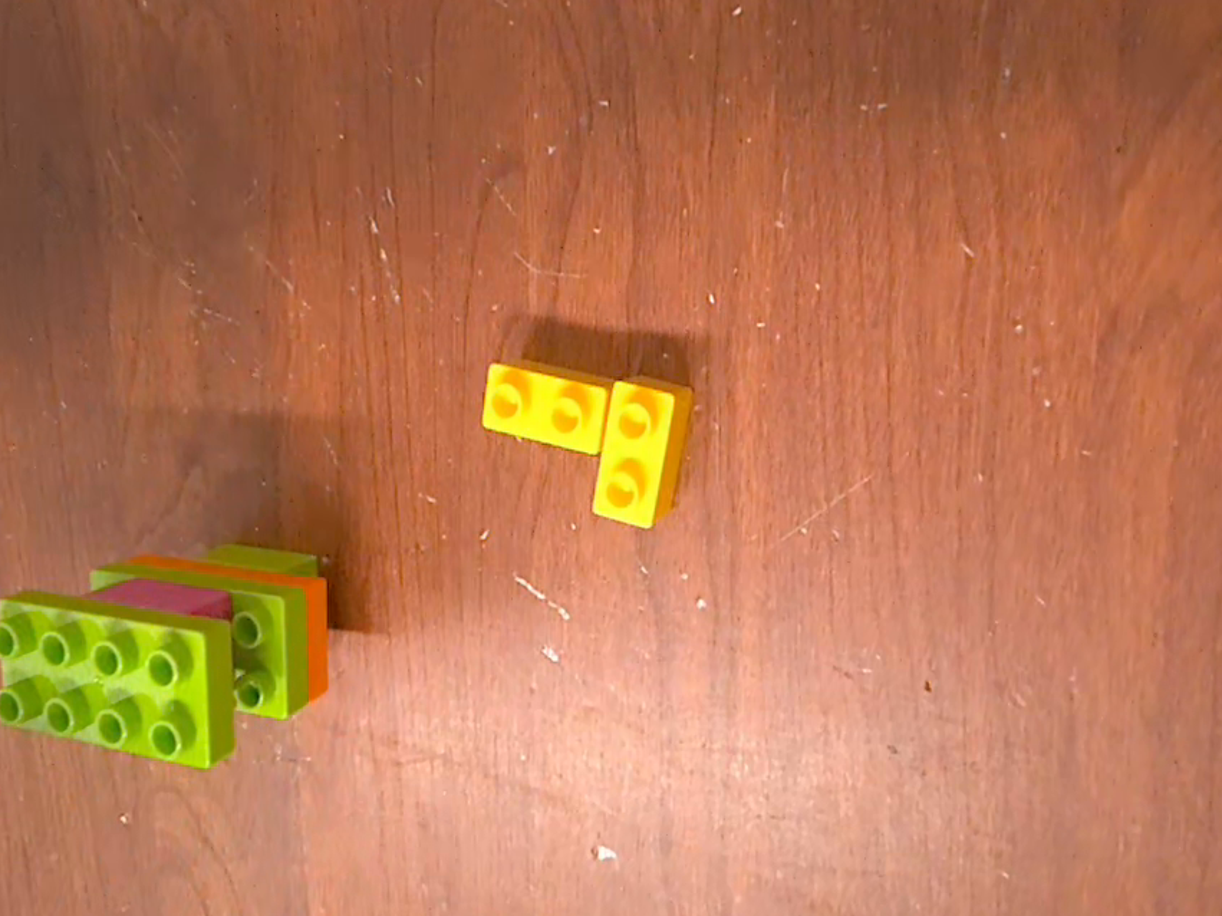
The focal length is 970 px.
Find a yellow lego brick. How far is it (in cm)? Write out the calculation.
Position in the image: (645, 440)
Edges: (632, 524), (653, 383)
Size in pixels = √((653 − 632)² + (524 − 383)²) = 143 px
Real size ≈ 3.2 cm
Depth = focal length × real size / size in pixels = 970 × 3.2 / 143 = 21.7 cm
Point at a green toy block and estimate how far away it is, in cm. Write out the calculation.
Position in the image: (109, 672)
Edges: (101, 746), (126, 607)
Size in pixels = √((126 − 101)² + (746 − 607)²) = 141 px
Real size ≈ 3.7 cm
Depth = focal length × real size / size in pixels = 970 × 3.7 / 141 = 25.5 cm
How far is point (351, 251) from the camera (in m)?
0.27
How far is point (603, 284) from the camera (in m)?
0.25
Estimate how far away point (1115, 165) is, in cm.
21.1
